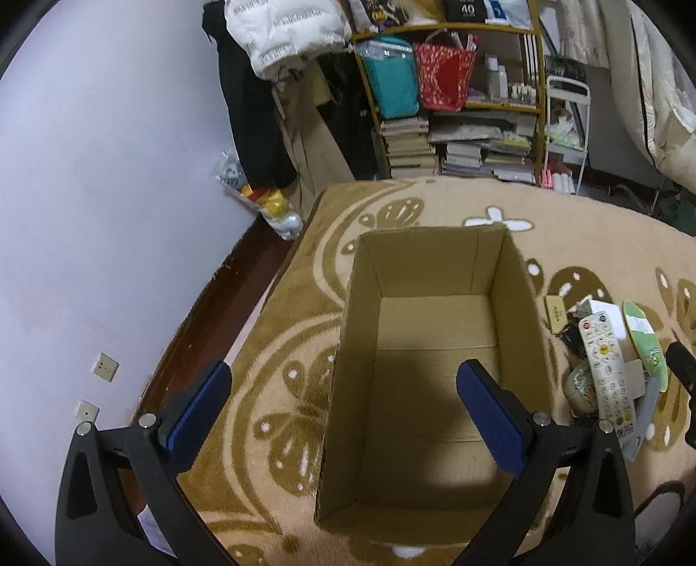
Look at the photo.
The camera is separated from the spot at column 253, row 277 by 116.8 centimetres.
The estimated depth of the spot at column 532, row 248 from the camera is 31.0 centimetres.
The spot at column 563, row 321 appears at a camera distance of 23.8 centimetres.
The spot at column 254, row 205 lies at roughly 105.6 centimetres from the camera.
